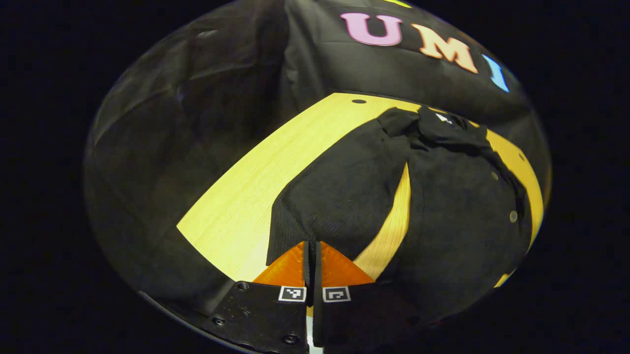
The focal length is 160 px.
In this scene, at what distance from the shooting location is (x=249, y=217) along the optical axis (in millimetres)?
164

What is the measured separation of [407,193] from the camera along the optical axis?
16.4 cm

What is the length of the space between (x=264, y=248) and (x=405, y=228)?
0.474 feet

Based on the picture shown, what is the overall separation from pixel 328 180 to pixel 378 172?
65 mm

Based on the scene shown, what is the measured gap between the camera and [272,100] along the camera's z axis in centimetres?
59.5

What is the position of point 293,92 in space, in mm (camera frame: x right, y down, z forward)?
(-119, -526, 714)

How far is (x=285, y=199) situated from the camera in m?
0.173

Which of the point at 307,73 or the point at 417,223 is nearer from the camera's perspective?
the point at 417,223

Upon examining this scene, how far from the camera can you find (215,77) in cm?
30.5

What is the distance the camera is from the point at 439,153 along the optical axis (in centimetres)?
19.1

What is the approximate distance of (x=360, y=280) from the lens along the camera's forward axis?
0.068 metres

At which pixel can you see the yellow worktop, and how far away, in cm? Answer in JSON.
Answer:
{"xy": [245, 206], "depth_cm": 17.5}

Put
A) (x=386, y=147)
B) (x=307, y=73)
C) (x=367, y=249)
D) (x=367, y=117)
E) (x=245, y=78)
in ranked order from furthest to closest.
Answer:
(x=307, y=73) > (x=245, y=78) > (x=367, y=117) > (x=386, y=147) > (x=367, y=249)

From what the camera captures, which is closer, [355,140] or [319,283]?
[319,283]

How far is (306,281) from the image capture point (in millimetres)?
70

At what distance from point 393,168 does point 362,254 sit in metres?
0.132

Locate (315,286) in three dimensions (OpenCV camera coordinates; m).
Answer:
(0.000, 0.066, 0.065)

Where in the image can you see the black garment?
[457,216]

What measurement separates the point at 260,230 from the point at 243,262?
4.5cm
